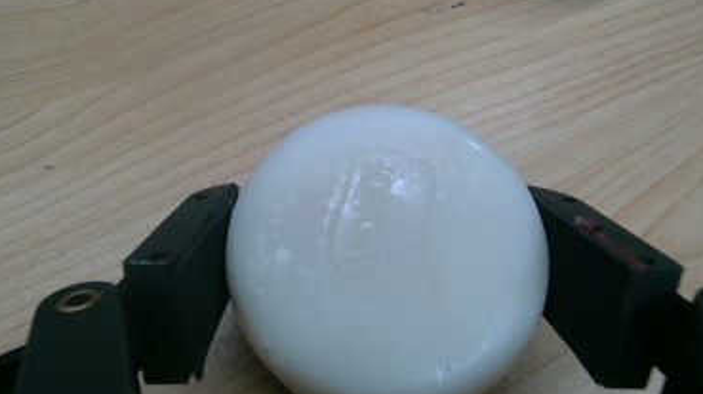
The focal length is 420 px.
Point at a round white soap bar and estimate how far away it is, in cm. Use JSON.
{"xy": [389, 250], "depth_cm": 7.3}
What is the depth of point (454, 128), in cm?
8.4
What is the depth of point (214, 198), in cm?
8.6
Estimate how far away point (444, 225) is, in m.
0.075
